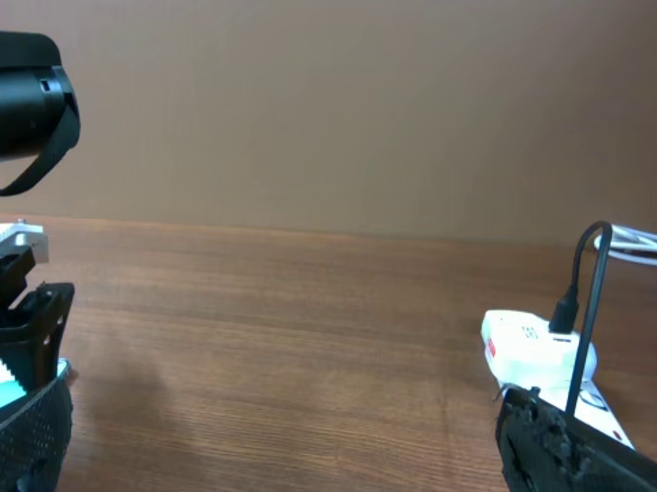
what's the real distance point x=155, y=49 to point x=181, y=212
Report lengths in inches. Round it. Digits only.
9
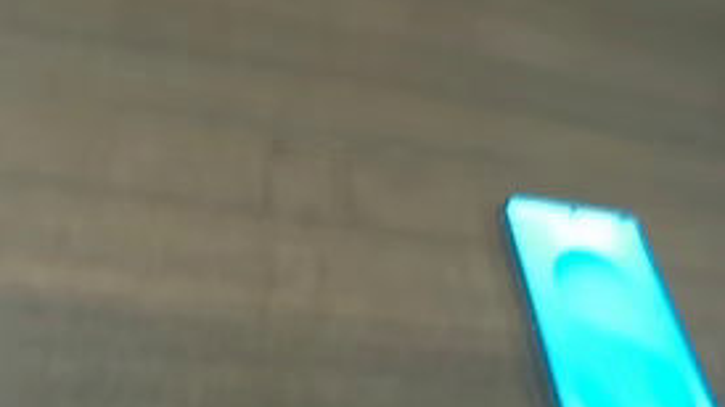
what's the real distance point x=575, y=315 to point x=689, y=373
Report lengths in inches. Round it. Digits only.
2
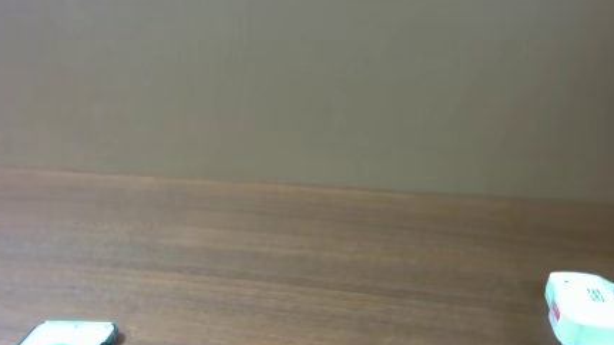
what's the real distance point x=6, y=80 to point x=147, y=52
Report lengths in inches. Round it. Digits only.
9
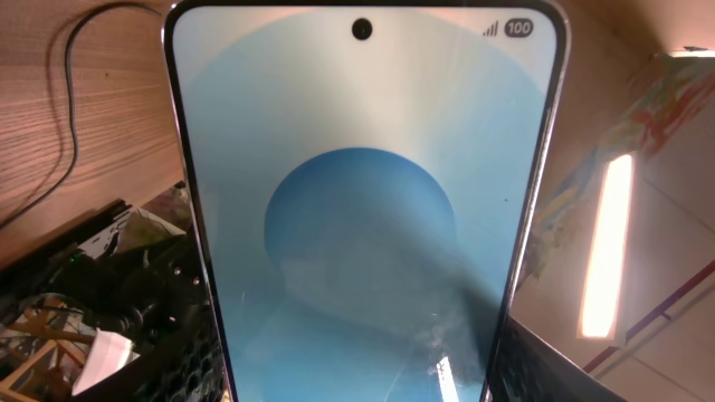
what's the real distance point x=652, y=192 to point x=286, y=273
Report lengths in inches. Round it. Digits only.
114
